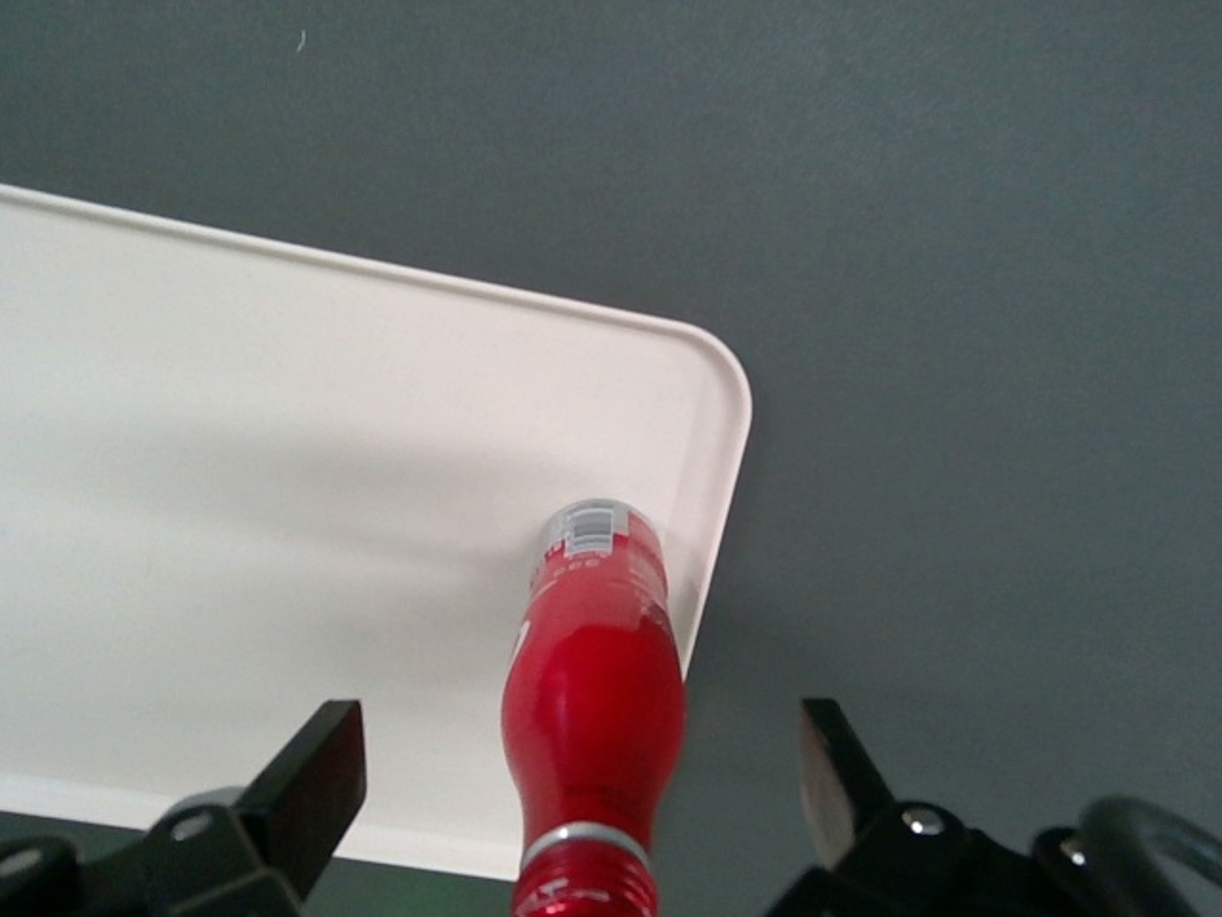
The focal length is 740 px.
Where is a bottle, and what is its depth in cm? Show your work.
Location: (592, 711)
Opposite edges: (503, 708), (684, 708)
Apparent size = 684 - 503 = 181 px
Actual size ≈ 4.2 cm
Distance = focal length × actual size / apparent size = 740 × 4.2 / 181 = 17.2 cm
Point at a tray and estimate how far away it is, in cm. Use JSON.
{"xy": [291, 463], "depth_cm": 26.2}
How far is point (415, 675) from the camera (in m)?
0.287
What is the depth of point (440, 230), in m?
0.243
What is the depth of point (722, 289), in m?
0.250
